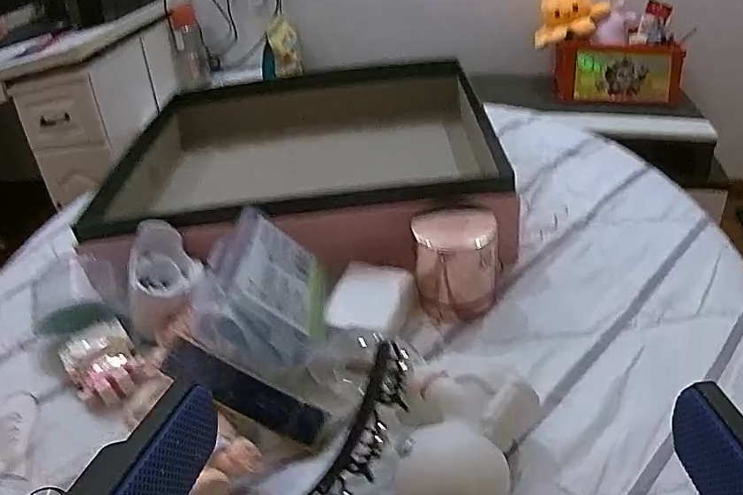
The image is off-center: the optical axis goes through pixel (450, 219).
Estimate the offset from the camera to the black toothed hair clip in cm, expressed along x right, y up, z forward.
(-3.7, -8.9, 20.0)
